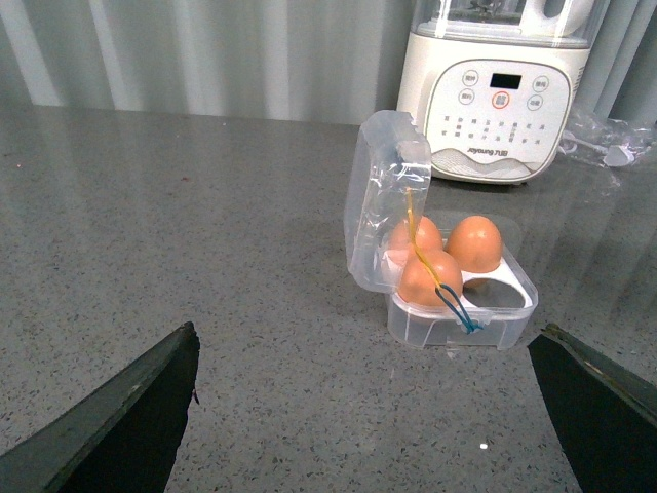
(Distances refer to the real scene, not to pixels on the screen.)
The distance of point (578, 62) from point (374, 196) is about 14.6 inches.
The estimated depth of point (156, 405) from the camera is 3.1 inches.
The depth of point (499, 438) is 8.8 inches.
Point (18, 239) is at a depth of 14.5 inches.
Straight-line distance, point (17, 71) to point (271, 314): 29.5 inches.
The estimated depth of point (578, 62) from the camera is 17.4 inches.
